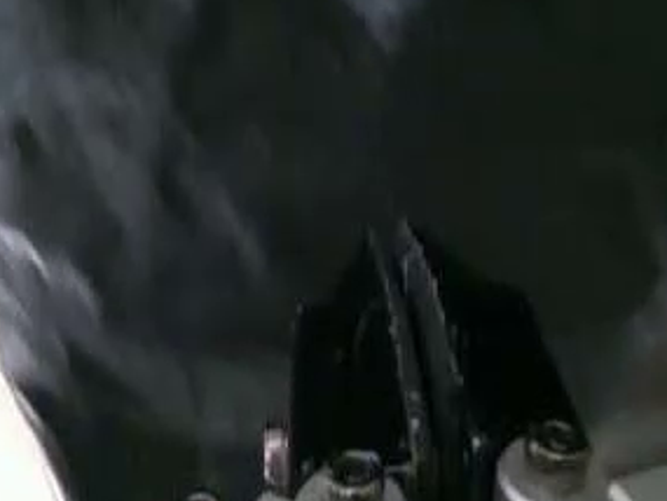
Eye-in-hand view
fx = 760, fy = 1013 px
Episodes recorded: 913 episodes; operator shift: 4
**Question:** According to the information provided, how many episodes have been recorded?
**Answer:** A total of 913 episodes have been recorded.

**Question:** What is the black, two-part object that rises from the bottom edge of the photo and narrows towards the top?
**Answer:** The jaws of a gripper

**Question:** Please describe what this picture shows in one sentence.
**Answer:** The picture shows the dark jaws of a gripper with metal fasteners at the bottom, set against a blurry, dark surface with paler grey patches.

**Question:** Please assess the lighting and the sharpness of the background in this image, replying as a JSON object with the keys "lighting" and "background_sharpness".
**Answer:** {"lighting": "dim", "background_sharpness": "blurry"}

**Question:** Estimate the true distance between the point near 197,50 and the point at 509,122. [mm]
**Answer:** About 64 mm

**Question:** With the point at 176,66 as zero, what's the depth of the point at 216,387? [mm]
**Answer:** About 55 mm

